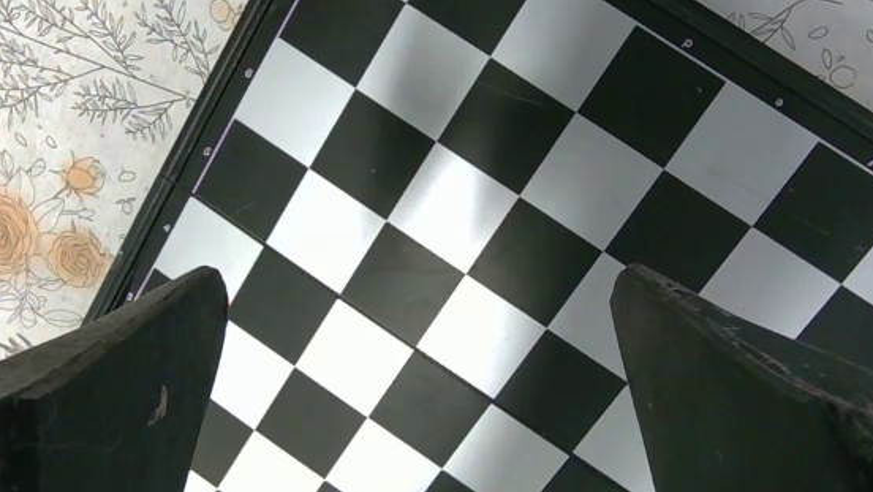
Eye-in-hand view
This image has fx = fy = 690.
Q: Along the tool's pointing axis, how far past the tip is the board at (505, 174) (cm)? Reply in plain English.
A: In the gripper's forward direction, the gap from the tips to the board at (505, 174) measures 8.2 centimetres.
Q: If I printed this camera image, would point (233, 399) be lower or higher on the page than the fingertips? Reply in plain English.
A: Point (233, 399) is lower in the camera image.
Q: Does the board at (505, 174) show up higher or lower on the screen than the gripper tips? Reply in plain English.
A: The board at (505, 174) is higher in the picture.
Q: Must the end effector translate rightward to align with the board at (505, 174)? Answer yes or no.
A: Yes.
